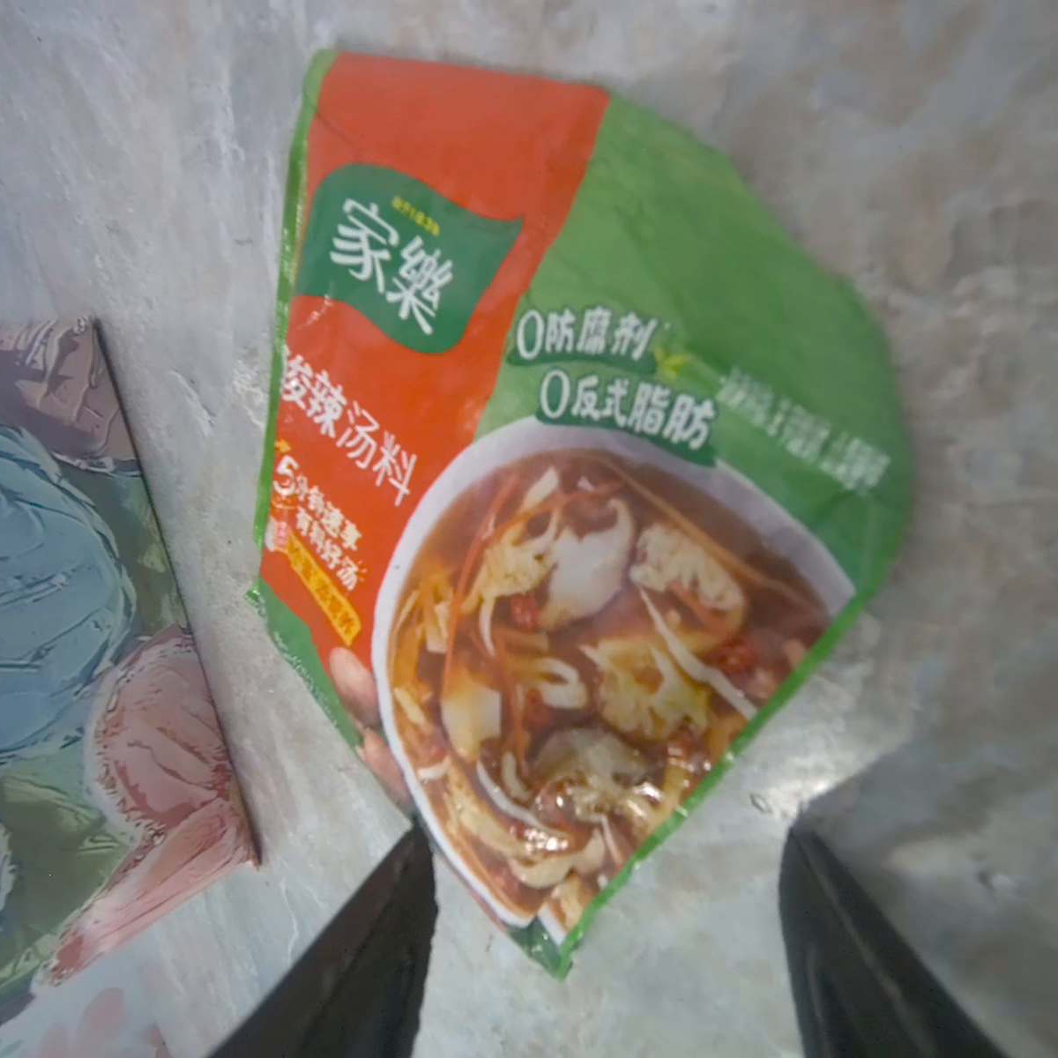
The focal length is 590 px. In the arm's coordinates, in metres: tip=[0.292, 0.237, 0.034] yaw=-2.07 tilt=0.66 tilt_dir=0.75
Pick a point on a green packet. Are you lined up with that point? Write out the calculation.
Green packet: at (581, 512)
Spot straight below the gripper: (632, 837)
Error right in the picture ≈ -0.009 m
Error up in the picture ≈ 0.052 m
Picture right, in the arm's axes = (cos(yaw), sin(yaw)) = (cos(-2.07), sin(-2.07)) = (-0.479, -0.878)
Picture up, in the arm's axes = (-sin(yaw), cos(yaw)) = (0.878, -0.479)
Move = error right × picture right + error up × picture up = -0.009 × (-0.479, -0.878) + 0.052 × (0.878, -0.479) = (0.050, -0.017) m
Goal = tip + move = (0.292, 0.237) + (0.050, -0.017) = (0.342, 0.220) m
Distance to move = √(0.050² + (-0.017)²) = 0.053 m
Lined up (within 0.02 m)? 0.053 ≥ 0.02, so no
